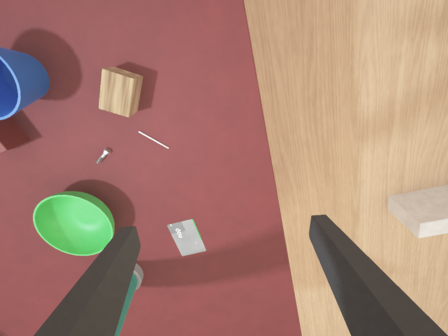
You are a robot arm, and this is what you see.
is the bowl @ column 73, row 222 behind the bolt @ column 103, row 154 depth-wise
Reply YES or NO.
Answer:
YES
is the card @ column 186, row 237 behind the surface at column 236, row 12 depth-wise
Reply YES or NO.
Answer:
YES
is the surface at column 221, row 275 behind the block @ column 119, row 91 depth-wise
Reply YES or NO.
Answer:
YES
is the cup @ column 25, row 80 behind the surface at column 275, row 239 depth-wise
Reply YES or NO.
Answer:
NO
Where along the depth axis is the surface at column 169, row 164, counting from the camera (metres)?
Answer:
That's 0.411 metres.
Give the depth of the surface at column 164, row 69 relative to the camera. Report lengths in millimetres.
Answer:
345 millimetres.
